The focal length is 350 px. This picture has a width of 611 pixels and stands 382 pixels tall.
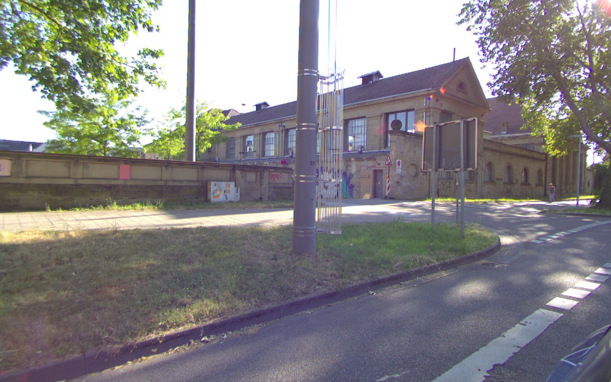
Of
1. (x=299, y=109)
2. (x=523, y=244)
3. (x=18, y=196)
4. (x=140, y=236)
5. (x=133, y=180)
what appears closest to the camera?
(x=299, y=109)

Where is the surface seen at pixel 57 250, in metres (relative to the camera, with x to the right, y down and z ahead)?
(-4.08, 0.94, 5.62)

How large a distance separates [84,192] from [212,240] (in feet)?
23.7

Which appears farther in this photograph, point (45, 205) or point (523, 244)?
point (45, 205)

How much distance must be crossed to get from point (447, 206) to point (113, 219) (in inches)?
589

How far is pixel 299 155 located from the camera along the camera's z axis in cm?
639

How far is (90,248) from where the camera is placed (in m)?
5.85

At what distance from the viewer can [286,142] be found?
39.8m

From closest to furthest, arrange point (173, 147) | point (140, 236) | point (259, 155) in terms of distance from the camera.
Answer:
point (140, 236)
point (173, 147)
point (259, 155)

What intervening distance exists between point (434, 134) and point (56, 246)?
8989mm

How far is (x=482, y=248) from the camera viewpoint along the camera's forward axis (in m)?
7.73

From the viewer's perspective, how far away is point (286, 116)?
1520 inches

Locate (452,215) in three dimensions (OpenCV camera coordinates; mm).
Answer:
(5752, 922, 14124)

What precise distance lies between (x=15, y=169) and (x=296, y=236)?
9.57 m

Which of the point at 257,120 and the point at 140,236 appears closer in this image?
the point at 140,236

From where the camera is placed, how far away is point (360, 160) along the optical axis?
26.4m

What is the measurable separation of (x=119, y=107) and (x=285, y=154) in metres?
22.1

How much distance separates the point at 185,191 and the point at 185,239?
7.60 metres

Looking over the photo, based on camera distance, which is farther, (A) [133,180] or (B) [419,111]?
(B) [419,111]

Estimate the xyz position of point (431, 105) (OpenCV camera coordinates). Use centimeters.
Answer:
(930, -612, 2649)

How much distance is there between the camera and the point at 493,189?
3467 centimetres

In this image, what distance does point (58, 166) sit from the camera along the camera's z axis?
11075mm

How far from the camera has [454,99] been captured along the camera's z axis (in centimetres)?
2845
